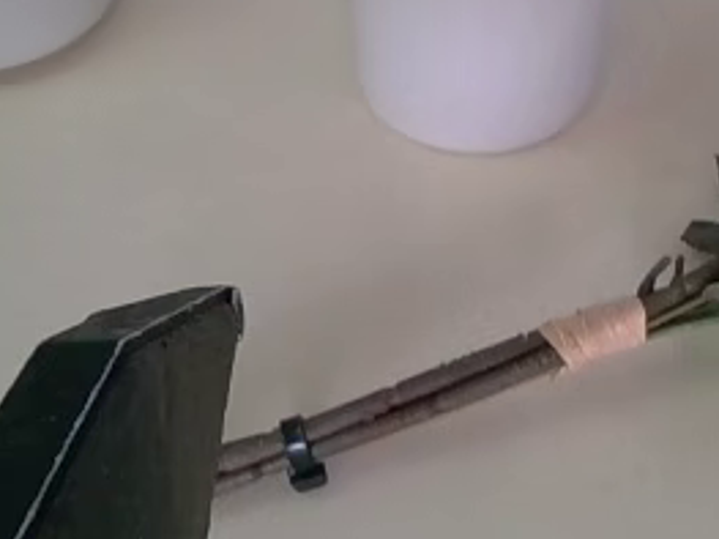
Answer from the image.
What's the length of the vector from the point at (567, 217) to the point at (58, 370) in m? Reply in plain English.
Around 0.239 m.
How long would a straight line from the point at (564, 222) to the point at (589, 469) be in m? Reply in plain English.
It's about 0.078 m.
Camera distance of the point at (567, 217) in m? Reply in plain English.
I'd estimate 0.302 m.
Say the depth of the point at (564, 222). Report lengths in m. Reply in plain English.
Estimated at 0.301 m.
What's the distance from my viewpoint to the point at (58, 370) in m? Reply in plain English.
The point at (58, 370) sits about 0.077 m away.
